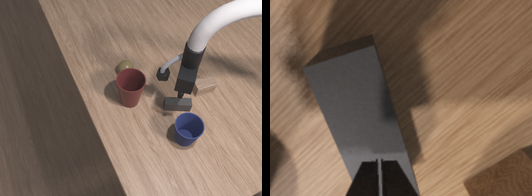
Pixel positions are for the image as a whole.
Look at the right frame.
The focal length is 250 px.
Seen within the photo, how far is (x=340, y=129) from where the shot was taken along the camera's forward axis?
110mm

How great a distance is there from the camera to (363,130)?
111mm

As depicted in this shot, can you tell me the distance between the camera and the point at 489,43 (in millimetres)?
143

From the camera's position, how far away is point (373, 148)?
0.115 meters

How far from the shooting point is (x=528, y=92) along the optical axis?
156mm

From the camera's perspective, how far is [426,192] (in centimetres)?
17.4

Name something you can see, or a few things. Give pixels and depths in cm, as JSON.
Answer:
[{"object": "block", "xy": [358, 107], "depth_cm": 10.7}]

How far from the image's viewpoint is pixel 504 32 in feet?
0.468
